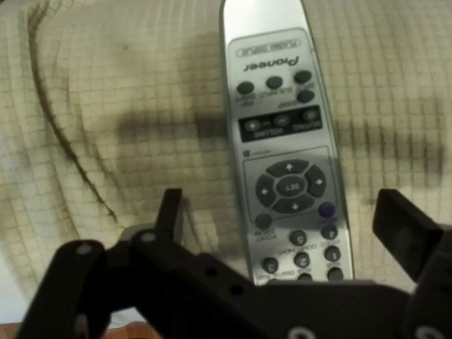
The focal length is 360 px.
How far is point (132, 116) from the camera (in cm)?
17.2
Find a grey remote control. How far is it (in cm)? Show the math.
Location: (279, 148)
Opposite edges: (230, 142), (331, 127)
Span in the image = √((331 − 230)² + (142 − 127)²) = 102 px
Actual span ≈ 4.3 cm
Depth = focal length × actual span ÷ span in the image = 360 × 4.3 ÷ 102 = 15.2 cm
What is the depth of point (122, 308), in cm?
11.7
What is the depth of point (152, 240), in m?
0.113
